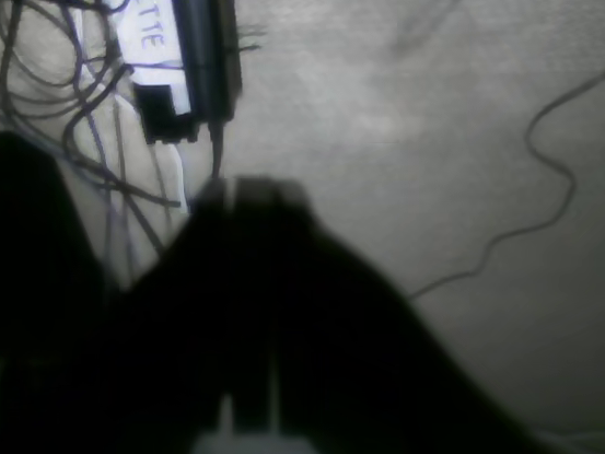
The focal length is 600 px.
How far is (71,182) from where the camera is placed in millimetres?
800

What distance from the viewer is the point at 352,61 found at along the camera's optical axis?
70.3cm

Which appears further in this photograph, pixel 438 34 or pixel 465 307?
pixel 465 307

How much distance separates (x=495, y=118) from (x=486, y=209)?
5.55 inches

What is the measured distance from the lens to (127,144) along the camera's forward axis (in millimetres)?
766

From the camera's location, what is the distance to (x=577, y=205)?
843 millimetres

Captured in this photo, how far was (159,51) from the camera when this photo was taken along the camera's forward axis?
62.9 centimetres

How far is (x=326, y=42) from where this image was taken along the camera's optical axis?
0.686 m

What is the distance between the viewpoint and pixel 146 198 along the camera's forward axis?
819 millimetres

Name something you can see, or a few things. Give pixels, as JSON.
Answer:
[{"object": "cable-strewn floor", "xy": [598, 83]}]

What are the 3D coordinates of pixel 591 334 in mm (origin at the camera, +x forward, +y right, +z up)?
(1015, 473, -179)

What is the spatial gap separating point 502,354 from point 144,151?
2.278 ft

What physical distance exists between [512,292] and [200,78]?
59.1 cm

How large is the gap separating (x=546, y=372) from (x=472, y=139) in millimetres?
528

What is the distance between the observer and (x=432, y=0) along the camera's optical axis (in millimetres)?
659

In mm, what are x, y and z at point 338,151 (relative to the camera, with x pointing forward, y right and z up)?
(780, 44, 95)

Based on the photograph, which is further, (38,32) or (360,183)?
(360,183)
